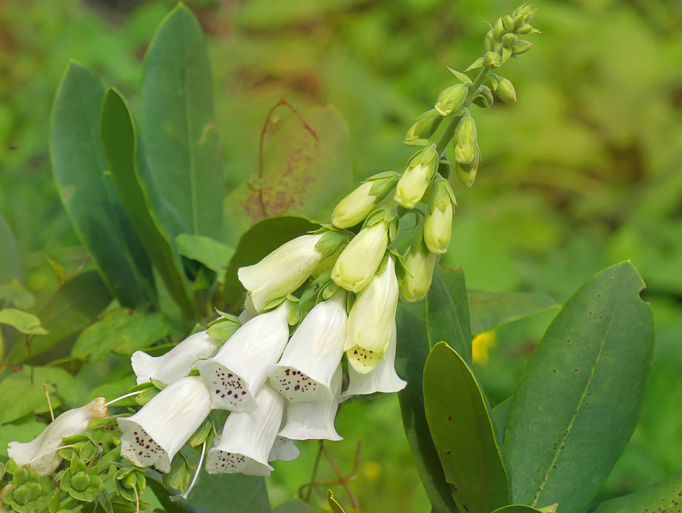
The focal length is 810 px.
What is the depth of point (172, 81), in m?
0.42
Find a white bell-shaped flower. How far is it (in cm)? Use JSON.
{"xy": [313, 353], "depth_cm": 28.7}
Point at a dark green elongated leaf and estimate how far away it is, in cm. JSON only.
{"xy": [95, 187], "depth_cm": 41.7}
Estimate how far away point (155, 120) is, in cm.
42.3
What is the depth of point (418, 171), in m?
0.29
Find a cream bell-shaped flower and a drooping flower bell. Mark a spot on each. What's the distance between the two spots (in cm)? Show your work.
Cream bell-shaped flower: at (246, 359), depth: about 28.8 cm
Drooping flower bell: at (372, 319), depth: about 28.8 cm
Offset in the image plane: about 4.7 cm
Depth offset = 28.8 - 28.8 = 0.0 cm
Straight-line distance = sqrt(offset in the image plane^2 + depth offset^2) = sqrt(4.7^2 + 0.0^2) = 4.7 cm
